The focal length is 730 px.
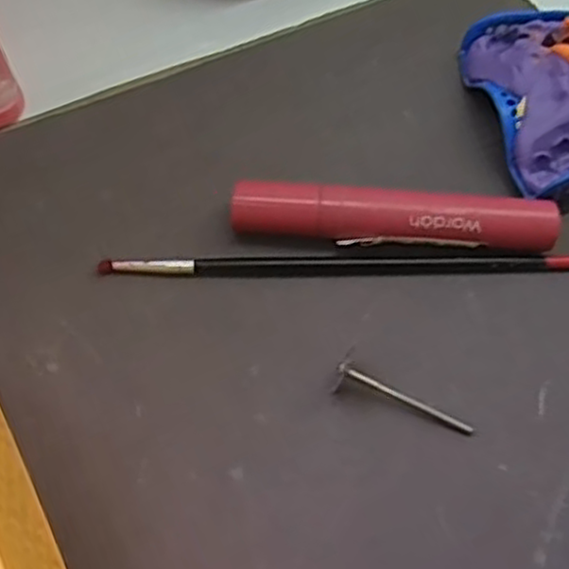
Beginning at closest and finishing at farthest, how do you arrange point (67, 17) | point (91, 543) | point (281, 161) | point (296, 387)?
point (91, 543), point (296, 387), point (281, 161), point (67, 17)

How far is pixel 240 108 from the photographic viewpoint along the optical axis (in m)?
0.277

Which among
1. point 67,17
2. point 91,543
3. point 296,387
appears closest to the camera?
point 91,543

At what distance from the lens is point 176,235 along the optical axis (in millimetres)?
251

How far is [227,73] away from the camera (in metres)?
0.283

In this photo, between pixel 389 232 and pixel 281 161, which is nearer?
pixel 389 232

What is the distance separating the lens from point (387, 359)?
0.234m

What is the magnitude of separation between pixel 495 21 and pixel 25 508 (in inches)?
9.16

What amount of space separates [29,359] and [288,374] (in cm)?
8.4

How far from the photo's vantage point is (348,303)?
24.3cm

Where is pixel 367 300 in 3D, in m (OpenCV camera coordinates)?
(0.027, 0.005, 0.244)

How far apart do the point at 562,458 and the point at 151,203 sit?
15.7 centimetres

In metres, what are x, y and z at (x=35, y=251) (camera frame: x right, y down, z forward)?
(-0.087, -0.011, 0.252)

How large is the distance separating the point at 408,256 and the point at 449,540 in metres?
0.088

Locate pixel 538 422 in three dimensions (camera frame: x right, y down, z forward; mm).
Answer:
(77, 42, 228)

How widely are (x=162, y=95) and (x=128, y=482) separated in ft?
0.479

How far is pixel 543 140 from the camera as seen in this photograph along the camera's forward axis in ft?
0.823

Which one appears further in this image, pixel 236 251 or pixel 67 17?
pixel 67 17

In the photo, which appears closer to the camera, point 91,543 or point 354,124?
point 91,543

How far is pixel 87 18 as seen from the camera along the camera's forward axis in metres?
0.302

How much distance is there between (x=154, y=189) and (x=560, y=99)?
14.4 centimetres

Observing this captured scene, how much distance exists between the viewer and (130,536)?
21.2 centimetres

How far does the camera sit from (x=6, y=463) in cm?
20.0
